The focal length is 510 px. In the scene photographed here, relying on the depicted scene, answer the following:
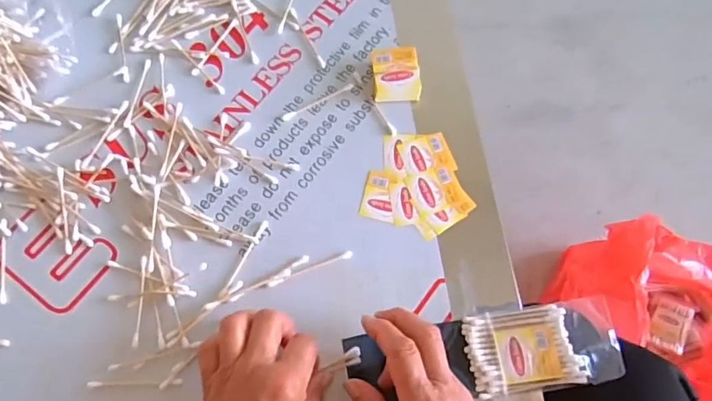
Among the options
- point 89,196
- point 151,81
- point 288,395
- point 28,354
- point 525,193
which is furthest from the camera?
point 525,193

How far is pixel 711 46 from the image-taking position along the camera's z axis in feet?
3.454

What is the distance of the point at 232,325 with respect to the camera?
13.74 inches

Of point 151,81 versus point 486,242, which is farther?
point 151,81

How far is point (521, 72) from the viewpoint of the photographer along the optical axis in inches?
39.16

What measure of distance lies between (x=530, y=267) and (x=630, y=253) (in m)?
0.245

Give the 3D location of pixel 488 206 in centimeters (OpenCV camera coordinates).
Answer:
(11.3, 0.6, 43.9)

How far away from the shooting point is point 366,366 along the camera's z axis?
392 millimetres

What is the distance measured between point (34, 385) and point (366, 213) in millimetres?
297

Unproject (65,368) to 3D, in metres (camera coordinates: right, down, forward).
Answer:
(-0.229, 0.133, 0.391)

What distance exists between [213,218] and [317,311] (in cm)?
12.0

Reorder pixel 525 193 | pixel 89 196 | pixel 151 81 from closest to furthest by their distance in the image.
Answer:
pixel 89 196
pixel 151 81
pixel 525 193

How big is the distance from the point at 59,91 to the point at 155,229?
0.171 metres

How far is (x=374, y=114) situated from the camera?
0.472 metres

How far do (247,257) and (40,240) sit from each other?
7.00 inches

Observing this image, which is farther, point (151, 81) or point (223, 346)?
point (151, 81)

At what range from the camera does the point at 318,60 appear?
490mm

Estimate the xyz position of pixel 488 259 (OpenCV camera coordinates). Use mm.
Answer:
(109, 49, 421)

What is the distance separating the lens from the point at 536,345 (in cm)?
38.6

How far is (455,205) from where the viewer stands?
44.1cm

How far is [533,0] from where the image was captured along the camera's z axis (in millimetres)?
1104

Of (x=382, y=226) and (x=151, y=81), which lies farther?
(x=151, y=81)

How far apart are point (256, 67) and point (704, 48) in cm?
98.8
